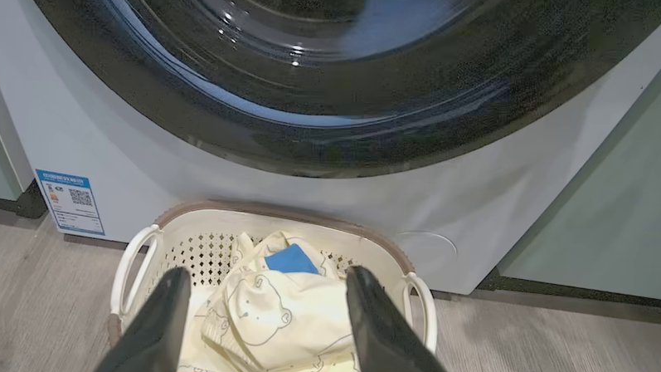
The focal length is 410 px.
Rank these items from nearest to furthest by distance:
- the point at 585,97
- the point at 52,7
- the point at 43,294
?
the point at 52,7 → the point at 585,97 → the point at 43,294

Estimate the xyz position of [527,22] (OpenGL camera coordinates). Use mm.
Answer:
(137, 114, -313)

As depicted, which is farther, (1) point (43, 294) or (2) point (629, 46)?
(1) point (43, 294)

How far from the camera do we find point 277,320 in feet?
1.246

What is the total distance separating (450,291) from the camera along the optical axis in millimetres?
602

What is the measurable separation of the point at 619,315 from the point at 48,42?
0.856 m

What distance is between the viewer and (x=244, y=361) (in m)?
0.386

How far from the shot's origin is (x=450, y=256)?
0.544 meters

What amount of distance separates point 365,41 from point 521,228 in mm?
295

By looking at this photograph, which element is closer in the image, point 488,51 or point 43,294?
point 488,51

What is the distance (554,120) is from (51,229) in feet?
2.183

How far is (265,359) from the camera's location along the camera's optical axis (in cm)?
37.1

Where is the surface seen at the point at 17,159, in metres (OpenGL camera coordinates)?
(-0.392, 0.036, -0.459)

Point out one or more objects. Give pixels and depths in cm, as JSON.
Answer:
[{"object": "washing machine", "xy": [113, 137], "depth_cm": 41.6}]

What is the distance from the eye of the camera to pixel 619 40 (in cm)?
30.9

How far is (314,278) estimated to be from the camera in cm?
42.1

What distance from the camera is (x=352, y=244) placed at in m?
0.486

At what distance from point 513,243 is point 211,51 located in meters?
0.414
